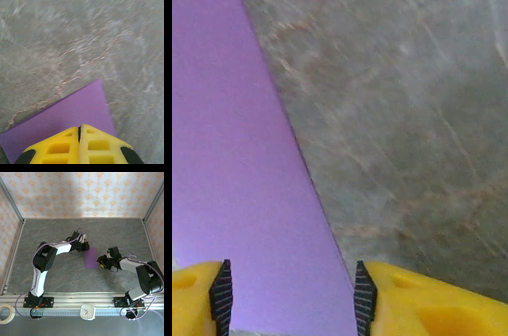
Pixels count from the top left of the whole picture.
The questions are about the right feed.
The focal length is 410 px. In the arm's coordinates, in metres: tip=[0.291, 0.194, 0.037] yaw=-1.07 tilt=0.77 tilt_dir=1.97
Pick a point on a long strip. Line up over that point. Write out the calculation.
Long strip: pixel (196, 90)
Going straight down, the gripper lands at: (347, 241)
Gap right in the image ≈ -0.062 m
Gap up in the image ≈ 0.029 m
Image right, in the arm's axes = (cos(yaw), sin(yaw)) = (cos(-1.07), sin(-1.07)) = (0.480, -0.877)
Image up, in the arm's axes = (-sin(yaw), cos(yaw)) = (0.877, 0.480)
Move = gap right · image right + gap up · image up = -0.062 · (0.480, -0.877) + 0.029 · (0.877, 0.480) = (-0.004, 0.068) m
New position = tip + move = (0.291, 0.194) + (-0.004, 0.068) = (0.287, 0.262) m
Distance to move = √((-0.004)² + 0.068²) = 0.068 m
Already lined up (within 0.02 m)? 0.068 ≥ 0.02, so no
